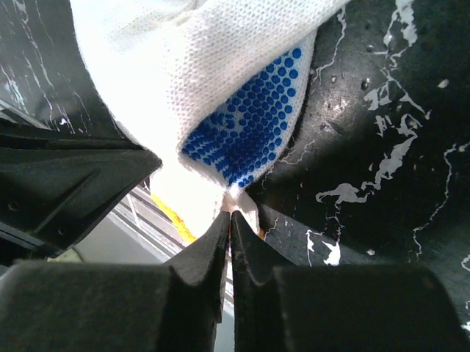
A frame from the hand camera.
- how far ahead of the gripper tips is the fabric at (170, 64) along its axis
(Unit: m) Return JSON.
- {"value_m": 0.013}
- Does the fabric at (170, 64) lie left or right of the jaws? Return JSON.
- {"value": "left"}
